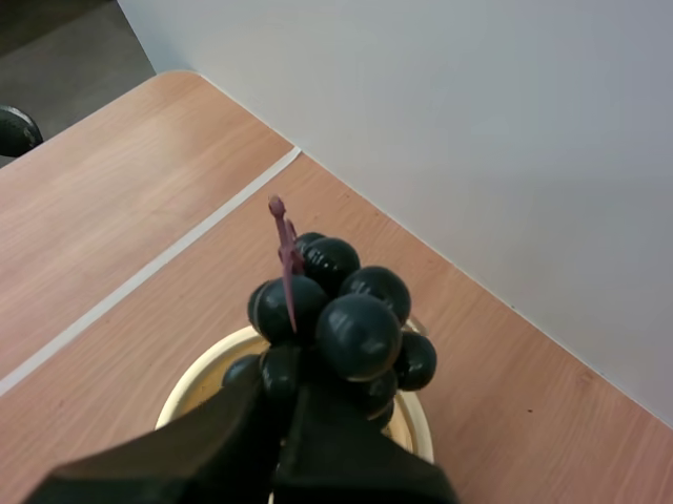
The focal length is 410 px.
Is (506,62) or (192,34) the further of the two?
(192,34)

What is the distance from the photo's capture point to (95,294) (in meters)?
0.368

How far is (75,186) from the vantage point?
16.84 inches

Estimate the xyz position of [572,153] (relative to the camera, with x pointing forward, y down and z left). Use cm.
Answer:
(20.6, -5.2, -11.9)

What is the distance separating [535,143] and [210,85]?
0.411m

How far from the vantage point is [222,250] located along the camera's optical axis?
1.266ft

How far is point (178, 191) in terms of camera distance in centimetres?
42.1

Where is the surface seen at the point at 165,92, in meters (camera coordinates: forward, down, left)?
(0.493, -0.199, 0.211)

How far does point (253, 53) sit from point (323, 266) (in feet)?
1.054

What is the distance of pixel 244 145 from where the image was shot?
448 millimetres

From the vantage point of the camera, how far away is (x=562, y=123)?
0.198m

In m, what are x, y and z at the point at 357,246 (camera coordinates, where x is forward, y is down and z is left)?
(0.384, -0.009, -0.017)

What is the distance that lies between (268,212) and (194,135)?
5.61 inches

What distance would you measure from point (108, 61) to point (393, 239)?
5.954 ft

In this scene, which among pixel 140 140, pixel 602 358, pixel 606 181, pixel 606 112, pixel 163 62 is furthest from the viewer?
pixel 163 62

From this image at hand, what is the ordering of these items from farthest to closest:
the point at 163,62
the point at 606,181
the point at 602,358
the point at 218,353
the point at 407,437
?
the point at 163,62, the point at 602,358, the point at 218,353, the point at 407,437, the point at 606,181

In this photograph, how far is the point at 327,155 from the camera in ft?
1.333

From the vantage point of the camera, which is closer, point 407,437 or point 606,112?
point 606,112

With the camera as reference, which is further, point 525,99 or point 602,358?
point 602,358

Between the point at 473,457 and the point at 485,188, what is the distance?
0.194 m

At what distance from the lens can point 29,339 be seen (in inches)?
13.72

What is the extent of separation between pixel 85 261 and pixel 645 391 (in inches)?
18.94

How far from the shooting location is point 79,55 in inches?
66.69
